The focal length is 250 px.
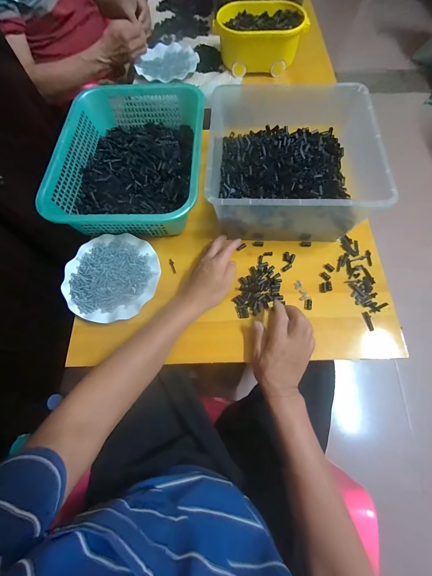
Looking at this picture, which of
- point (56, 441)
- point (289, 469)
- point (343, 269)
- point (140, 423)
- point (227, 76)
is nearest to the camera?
point (56, 441)

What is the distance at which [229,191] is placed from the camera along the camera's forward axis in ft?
1.60

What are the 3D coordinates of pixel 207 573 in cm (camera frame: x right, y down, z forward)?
(-0.8, 26.9, 23.8)

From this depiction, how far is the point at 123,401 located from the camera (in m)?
0.35

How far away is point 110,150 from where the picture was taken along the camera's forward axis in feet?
1.97

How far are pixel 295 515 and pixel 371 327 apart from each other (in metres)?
0.31

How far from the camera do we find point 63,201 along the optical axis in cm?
51.8

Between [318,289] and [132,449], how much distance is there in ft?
1.43

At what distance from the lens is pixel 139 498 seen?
13.14 inches

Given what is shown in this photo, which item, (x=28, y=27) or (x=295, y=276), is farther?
(x=28, y=27)

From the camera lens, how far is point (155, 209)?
1.697 feet

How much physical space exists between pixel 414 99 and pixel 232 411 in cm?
201.9

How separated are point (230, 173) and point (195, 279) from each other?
25.4cm

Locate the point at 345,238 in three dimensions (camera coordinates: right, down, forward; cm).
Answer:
(26.6, -10.1, 51.8)

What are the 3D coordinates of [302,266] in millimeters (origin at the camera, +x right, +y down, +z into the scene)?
(171, -43, 502)

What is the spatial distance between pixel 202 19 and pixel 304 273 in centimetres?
99.0

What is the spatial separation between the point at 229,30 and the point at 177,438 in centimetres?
98.6

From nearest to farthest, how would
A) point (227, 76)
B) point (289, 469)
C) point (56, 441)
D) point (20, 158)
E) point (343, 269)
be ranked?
1. point (56, 441)
2. point (289, 469)
3. point (343, 269)
4. point (20, 158)
5. point (227, 76)

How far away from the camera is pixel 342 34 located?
69.69 inches

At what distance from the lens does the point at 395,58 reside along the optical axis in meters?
1.75

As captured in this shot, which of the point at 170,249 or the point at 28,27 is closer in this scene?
the point at 170,249

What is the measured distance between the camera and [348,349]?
0.45 meters

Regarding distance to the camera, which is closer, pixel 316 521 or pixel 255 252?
pixel 316 521
